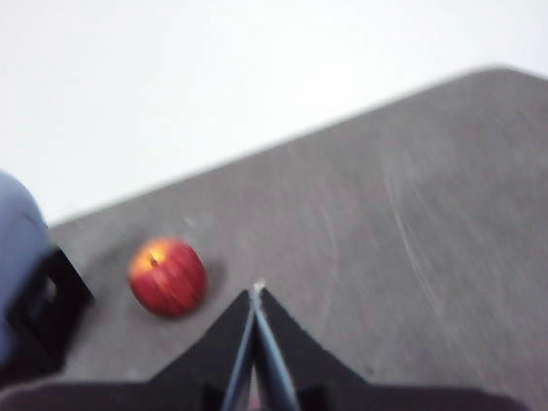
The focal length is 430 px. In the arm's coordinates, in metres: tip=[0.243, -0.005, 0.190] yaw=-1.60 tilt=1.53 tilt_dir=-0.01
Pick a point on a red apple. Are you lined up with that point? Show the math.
Red apple: pixel (166, 269)
Where the gripper would land, going straight down: below the picture
Gap right in the picture ≈ -0.124 m
Gap up in the picture ≈ 0.248 m
Picture right, in the arm's axes = (cos(yaw), sin(yaw)) = (cos(-1.60), sin(-1.60)) = (-0.029, -1.000)
Picture up, in the arm's axes = (-sin(yaw), cos(yaw)) = (1.000, -0.029)
Move = gap right × picture right + gap up × picture up = -0.124 × (-0.029, -1.000) + 0.248 × (1.000, -0.029) = (0.252, 0.117) m
Goal = tip + move = (0.243, -0.005) + (0.252, 0.117) = (0.495, 0.112) m
Length of the move = √(0.252² + 0.117²) = 0.278 m
Lined up (within 0.02 m)? 0.278 ≥ 0.02, so no
